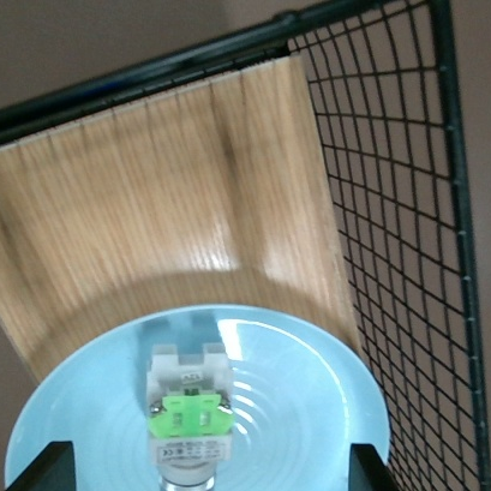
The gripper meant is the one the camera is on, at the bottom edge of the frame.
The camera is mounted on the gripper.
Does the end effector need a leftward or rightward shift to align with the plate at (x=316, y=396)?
Right.
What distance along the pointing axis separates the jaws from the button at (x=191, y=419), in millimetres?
Around 24 millimetres.
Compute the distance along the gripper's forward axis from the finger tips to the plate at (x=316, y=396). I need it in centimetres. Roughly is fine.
Around 7 centimetres.
